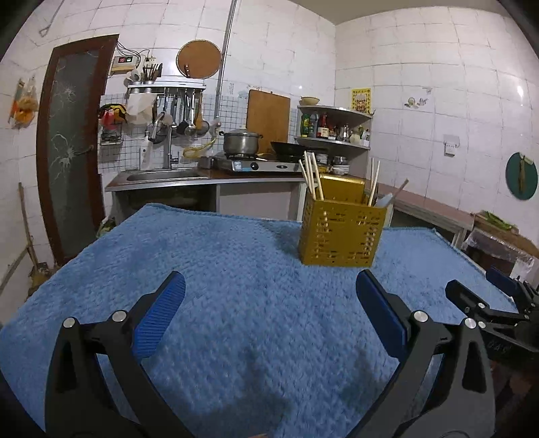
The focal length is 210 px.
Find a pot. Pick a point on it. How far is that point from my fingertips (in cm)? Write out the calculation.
Where the fingertips would meet: pixel (268, 269), depth ~ 13.1 cm
Pot: pixel (241, 143), depth ~ 129.2 cm
Forward = object depth - fingertip depth = 129.2 - 13.1 = 116.1 cm
Right of the fingertips ~ -18.3 cm
Down from the fingertips ~ -49.7 cm
Total distance = sqrt(forward**2 + right**2 + down**2) = sqrt(116.1**2 + (-18.3)**2 + (-49.7)**2) = 127.6 cm
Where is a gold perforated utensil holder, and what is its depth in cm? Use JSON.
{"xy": [341, 232], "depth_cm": 36.6}
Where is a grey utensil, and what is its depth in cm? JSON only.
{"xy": [384, 200], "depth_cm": 35.9}
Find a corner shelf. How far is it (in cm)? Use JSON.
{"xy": [333, 124], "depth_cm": 185.7}
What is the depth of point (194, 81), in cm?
126.7
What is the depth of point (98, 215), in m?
1.201
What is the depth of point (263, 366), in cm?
18.1
